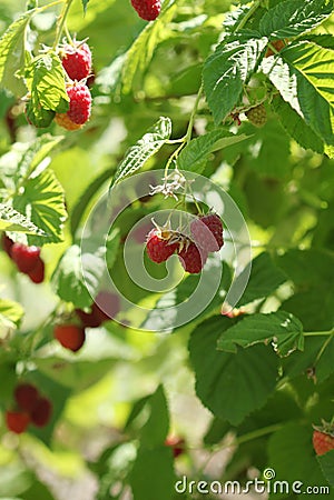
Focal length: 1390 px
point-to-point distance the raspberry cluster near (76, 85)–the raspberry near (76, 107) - 15 mm.
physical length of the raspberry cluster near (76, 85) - 50 mm.
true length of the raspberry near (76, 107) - 26 mm.
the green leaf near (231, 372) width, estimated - 56 mm.
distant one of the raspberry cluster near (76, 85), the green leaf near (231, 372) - The green leaf.
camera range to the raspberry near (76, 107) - 780 mm.
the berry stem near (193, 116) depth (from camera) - 741 mm.
